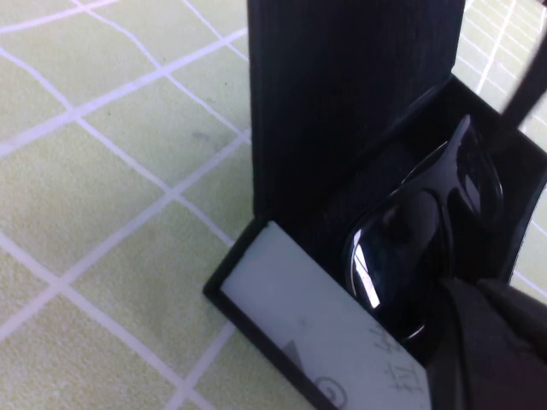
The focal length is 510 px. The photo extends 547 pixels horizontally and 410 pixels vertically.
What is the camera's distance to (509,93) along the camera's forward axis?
1.232 ft

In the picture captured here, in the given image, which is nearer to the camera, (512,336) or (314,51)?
(512,336)

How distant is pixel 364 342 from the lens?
0.131 meters

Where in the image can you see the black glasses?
(419, 239)

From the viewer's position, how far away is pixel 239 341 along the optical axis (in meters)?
0.143

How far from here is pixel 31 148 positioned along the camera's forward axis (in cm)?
14.9

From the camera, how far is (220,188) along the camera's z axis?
0.575ft

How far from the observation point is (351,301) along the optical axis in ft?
0.426

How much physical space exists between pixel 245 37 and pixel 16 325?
0.572ft

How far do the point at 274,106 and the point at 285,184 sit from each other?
25 millimetres

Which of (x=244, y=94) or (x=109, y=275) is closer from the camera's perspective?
(x=109, y=275)

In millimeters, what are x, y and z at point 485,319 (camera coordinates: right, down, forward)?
(35, 18, 84)

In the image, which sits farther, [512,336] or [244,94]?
[244,94]

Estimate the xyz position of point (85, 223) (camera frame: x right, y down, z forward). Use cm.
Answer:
(-5.1, 0.3, 14.2)

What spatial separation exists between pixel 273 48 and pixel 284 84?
0.035ft

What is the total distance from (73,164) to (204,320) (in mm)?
60

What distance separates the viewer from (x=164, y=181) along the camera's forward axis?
0.165 m

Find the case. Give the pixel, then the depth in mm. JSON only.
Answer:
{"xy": [316, 324], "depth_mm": 135}

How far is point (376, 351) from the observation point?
0.131 metres
